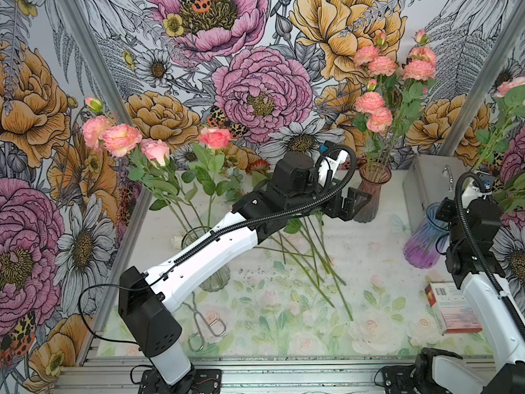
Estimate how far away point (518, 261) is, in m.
0.852
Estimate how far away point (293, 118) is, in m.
1.084
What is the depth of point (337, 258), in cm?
98.6
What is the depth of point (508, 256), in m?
0.892
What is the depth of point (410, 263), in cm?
96.5
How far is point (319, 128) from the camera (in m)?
1.121
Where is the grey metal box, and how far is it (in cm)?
(427, 180), 100.1 cm
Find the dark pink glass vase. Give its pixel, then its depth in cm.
(373, 174), 98.3 cm
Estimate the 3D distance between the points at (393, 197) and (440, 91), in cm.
39.7
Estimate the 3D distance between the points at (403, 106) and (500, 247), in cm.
52.5
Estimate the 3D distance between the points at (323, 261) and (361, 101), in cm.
50.0
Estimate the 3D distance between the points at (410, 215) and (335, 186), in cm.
50.9
